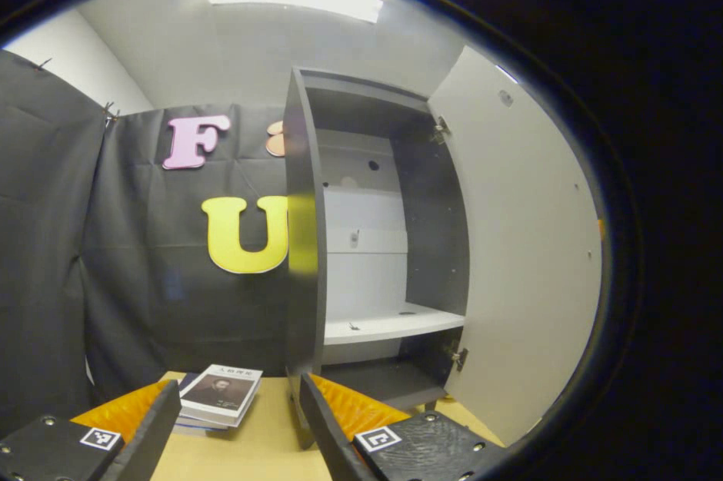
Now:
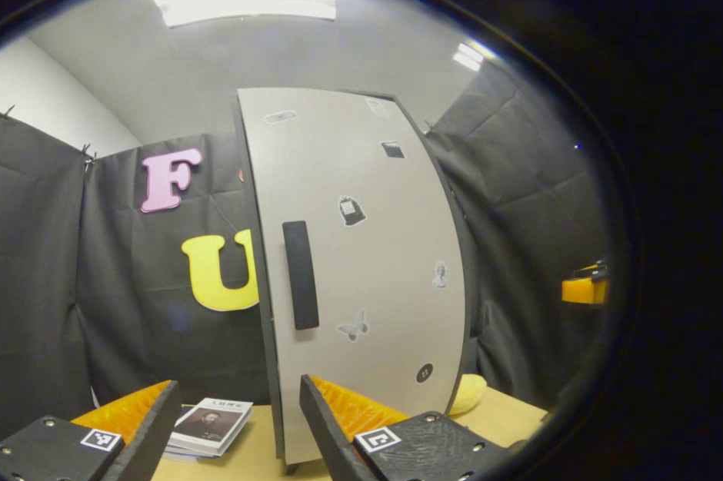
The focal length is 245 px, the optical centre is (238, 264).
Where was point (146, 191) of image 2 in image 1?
[170, 149]
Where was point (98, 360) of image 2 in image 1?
[96, 319]
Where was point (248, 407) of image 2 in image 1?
[257, 377]
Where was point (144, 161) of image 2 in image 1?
[171, 122]
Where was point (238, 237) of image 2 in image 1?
[261, 202]
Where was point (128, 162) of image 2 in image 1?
[153, 121]
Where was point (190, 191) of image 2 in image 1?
[215, 154]
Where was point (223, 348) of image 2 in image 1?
[232, 312]
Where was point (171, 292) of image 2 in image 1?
[185, 249]
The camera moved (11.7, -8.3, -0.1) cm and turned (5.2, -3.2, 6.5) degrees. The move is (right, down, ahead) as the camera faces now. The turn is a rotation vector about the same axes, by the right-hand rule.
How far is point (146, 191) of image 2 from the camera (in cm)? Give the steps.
Match in image 1: (170, 149)
Lens distortion: too large to triangulate
Depth by eye ~ 107.9 cm
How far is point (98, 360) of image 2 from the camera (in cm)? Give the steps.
Match in image 1: (96, 319)
Lens distortion: too large to triangulate
Depth by eye ~ 89.3 cm
